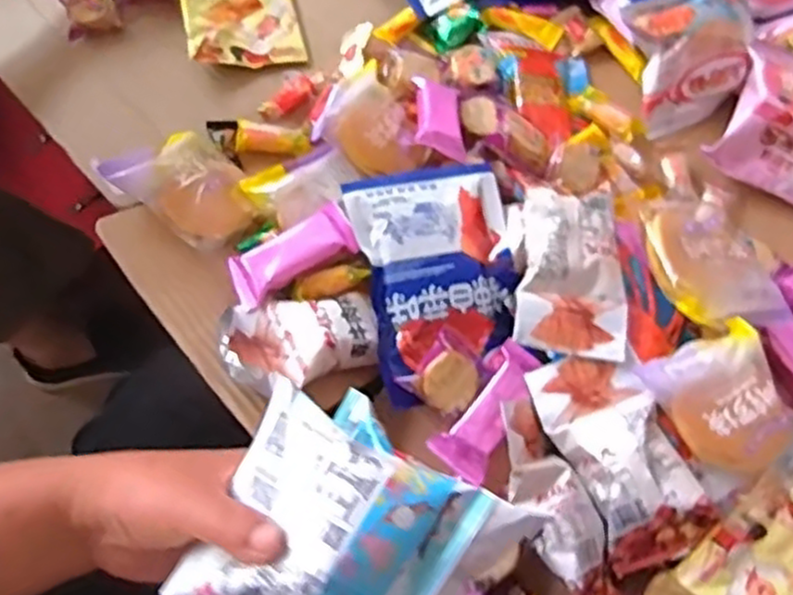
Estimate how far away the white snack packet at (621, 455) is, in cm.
47.8
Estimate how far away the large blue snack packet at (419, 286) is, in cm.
54.7
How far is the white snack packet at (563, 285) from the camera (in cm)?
52.6
